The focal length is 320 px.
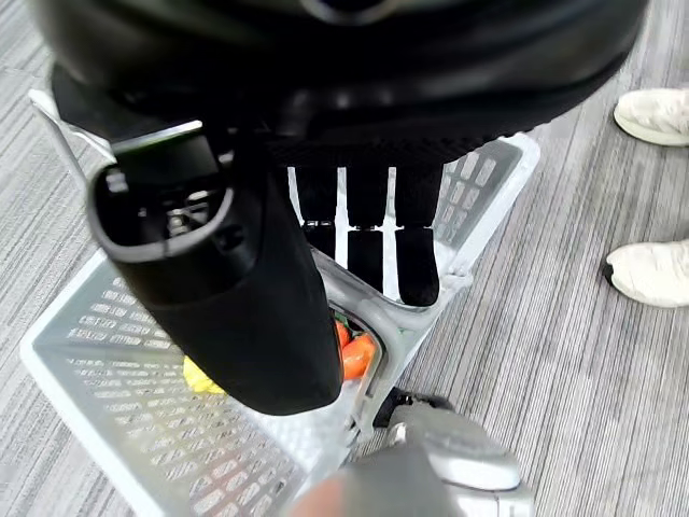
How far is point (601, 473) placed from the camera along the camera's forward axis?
20.49 inches

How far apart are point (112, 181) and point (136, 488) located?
0.850 feet

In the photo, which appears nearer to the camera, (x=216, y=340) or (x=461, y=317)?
(x=216, y=340)

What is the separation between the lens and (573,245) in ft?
2.108

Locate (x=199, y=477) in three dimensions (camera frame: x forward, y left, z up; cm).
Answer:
(27.1, 11.9, -17.4)

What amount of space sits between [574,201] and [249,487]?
0.749 metres

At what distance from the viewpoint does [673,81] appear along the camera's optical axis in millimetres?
726

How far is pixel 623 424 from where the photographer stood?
21.13 inches

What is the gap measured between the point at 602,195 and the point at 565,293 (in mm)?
229

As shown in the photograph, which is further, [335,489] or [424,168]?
[335,489]

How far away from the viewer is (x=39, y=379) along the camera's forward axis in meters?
0.273

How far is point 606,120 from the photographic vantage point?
0.719 meters

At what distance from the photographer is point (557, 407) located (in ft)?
1.832

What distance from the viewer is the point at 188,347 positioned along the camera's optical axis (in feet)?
0.215

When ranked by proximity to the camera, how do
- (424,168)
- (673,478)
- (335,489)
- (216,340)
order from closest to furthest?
(216,340)
(424,168)
(335,489)
(673,478)

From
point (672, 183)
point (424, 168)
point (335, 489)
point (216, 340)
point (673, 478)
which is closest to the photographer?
point (216, 340)

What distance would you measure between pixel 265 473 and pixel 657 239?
78.2 centimetres

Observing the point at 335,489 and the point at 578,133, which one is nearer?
the point at 335,489

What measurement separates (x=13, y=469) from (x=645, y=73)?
1616mm

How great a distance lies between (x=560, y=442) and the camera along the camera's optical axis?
0.542 metres

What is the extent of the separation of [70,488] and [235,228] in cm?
87.9

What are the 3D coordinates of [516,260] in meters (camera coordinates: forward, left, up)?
(0.649, -0.342, 0.016)

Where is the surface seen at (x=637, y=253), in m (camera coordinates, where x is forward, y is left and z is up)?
(0.618, -0.556, 0.027)
